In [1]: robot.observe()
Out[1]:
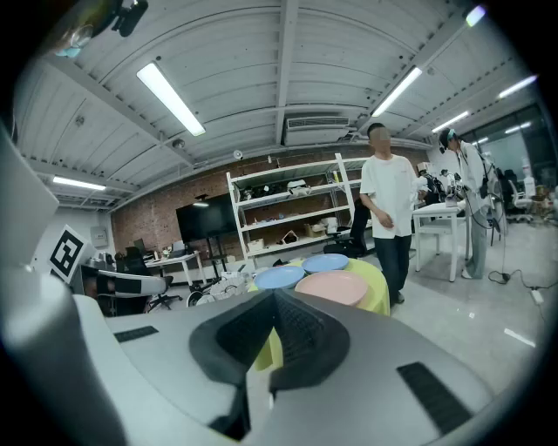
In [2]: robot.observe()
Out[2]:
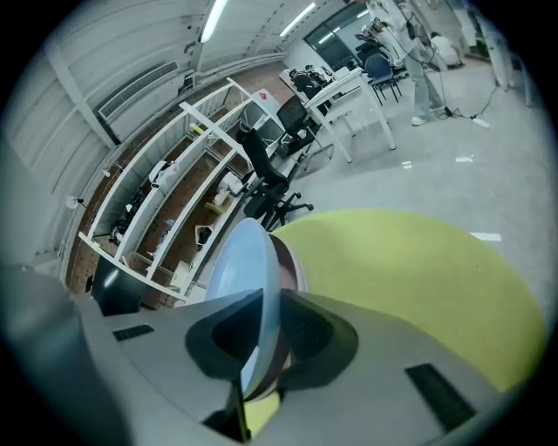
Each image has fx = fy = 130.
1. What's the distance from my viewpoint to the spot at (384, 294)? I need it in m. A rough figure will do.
0.1 meters
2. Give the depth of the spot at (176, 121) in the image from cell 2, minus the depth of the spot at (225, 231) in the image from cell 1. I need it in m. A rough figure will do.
-1.1 meters
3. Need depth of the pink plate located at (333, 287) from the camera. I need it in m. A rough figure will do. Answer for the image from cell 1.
0.4 meters
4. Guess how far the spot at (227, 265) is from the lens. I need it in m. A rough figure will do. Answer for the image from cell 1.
2.7 meters
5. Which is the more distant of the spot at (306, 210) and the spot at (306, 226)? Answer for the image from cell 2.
the spot at (306, 210)
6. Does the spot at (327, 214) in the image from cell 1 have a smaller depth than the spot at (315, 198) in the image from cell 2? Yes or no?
no
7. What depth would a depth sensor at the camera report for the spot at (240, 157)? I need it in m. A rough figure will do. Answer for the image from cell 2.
2.2 meters
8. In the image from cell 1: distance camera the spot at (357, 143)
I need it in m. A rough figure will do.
2.7 meters
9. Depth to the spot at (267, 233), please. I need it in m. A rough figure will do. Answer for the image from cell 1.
2.7 meters
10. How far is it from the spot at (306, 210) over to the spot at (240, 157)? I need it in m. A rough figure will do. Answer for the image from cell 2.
1.6 meters
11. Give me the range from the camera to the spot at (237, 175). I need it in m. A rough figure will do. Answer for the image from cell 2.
2.2 meters
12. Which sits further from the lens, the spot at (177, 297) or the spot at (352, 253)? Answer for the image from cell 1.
the spot at (177, 297)
